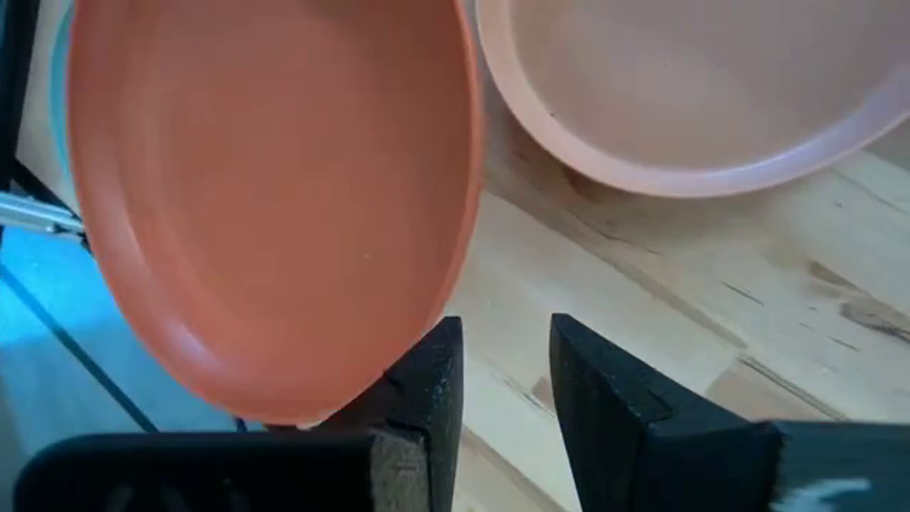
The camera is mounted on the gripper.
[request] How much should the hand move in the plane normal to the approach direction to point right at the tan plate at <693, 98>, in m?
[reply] Right: 0.089 m, then up: 0.050 m
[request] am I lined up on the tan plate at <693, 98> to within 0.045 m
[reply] No
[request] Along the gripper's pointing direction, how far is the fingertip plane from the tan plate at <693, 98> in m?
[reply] 0.115 m
